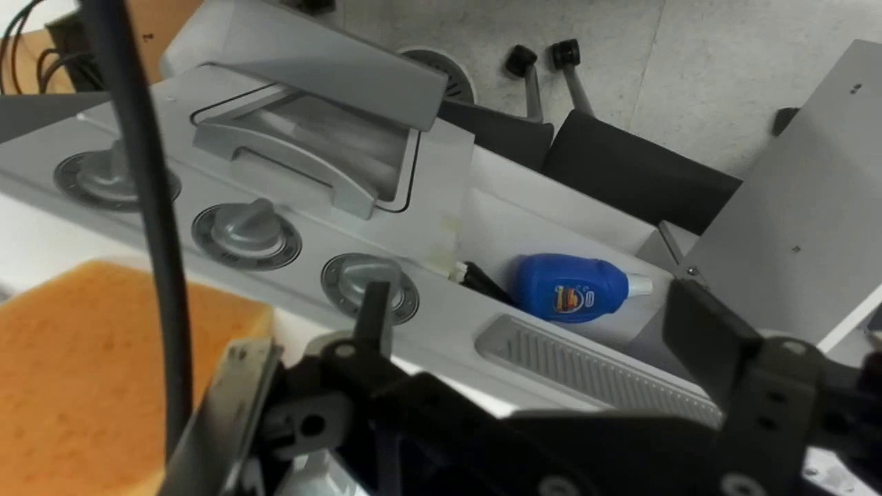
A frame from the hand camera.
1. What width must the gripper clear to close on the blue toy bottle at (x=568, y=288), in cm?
6.6 cm
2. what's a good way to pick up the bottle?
grip it around the middle of its body and lift it clear of the sides around it.
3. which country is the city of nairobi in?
kenya
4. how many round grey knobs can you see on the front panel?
three knobs
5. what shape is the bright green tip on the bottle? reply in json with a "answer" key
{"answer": "the tip isn't green, it's white, and it's a narrow nozzle-like shape"}
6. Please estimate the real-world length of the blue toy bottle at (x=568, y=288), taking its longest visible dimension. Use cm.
11.6 cm
